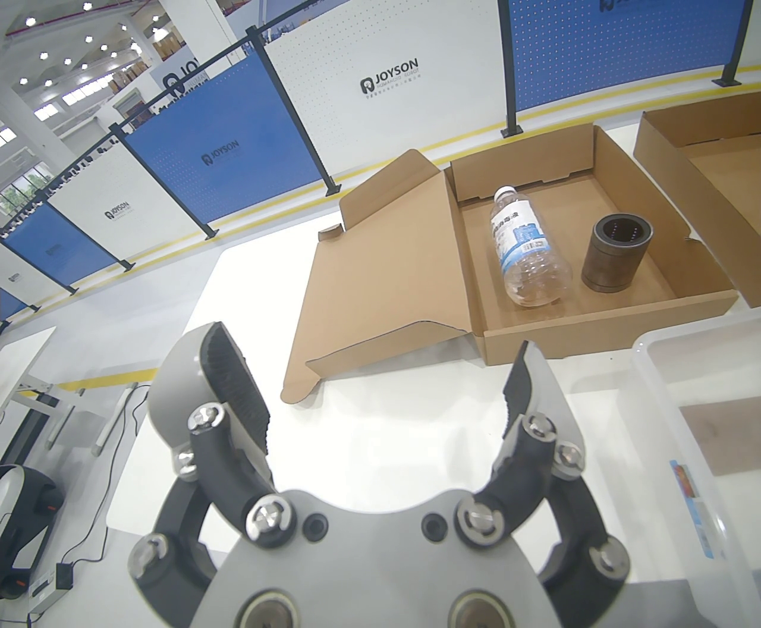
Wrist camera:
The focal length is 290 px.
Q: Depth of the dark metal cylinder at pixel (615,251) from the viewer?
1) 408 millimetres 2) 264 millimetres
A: 2)
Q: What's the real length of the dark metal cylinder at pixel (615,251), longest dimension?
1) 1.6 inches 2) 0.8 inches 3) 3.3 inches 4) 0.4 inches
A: 3)
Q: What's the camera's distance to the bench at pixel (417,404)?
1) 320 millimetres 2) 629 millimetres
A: 1)
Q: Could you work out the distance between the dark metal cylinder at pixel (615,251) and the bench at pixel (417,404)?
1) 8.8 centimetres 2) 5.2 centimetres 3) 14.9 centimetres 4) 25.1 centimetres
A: 4)
